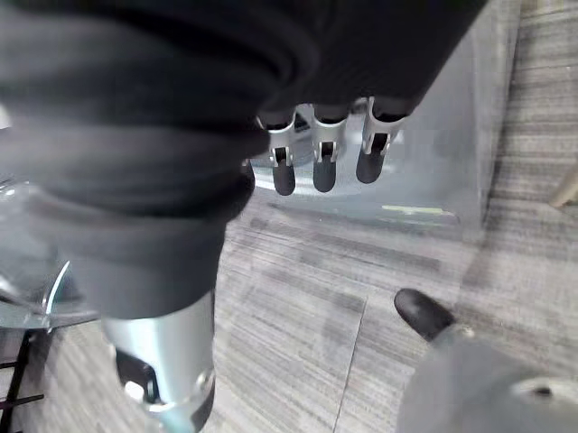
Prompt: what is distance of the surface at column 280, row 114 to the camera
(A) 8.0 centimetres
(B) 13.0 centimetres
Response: (B) 13.0 centimetres

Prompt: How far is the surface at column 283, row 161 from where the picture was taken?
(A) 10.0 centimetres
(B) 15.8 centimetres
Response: (B) 15.8 centimetres

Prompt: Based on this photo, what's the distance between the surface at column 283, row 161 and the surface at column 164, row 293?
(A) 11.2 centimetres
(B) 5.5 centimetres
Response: (A) 11.2 centimetres

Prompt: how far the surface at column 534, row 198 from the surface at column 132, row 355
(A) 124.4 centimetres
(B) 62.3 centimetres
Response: (B) 62.3 centimetres

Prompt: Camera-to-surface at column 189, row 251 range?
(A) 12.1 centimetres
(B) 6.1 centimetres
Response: (B) 6.1 centimetres

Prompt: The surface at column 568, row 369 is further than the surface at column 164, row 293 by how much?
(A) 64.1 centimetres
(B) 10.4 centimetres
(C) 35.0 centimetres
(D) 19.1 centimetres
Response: (C) 35.0 centimetres

